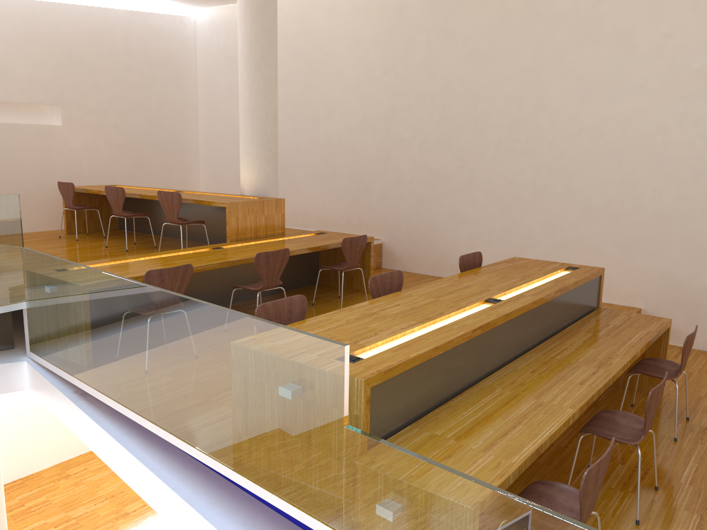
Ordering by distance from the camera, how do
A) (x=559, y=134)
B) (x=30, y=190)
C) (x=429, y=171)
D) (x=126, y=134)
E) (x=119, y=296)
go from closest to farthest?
(x=119, y=296), (x=559, y=134), (x=429, y=171), (x=30, y=190), (x=126, y=134)

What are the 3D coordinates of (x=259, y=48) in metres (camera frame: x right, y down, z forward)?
(-0.99, -2.30, 6.50)

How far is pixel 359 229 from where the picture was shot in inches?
319

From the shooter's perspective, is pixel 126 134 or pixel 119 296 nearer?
pixel 119 296

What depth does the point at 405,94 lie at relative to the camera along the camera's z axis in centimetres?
740

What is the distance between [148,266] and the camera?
4.62m

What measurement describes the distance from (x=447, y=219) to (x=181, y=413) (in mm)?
4788

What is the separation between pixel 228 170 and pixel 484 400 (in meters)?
7.36

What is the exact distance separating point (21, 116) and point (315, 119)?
149 inches

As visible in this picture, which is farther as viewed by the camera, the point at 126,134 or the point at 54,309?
the point at 126,134

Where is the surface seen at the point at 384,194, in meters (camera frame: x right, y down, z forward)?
(0.40, -0.90, 7.78)

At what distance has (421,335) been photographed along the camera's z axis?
297cm

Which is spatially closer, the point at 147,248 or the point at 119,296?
the point at 119,296

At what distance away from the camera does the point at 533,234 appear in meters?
6.65

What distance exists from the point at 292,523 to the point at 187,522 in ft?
1.81

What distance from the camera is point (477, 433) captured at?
2.64 meters

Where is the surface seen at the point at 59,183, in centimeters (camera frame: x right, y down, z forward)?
(-356, -99, 740)

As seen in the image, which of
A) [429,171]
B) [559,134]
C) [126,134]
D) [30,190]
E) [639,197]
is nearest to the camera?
[639,197]

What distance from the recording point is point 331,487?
2414mm

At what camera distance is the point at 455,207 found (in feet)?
23.6

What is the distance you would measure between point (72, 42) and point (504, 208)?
6008 mm

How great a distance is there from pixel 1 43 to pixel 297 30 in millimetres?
3653

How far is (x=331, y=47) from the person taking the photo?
7.99 meters
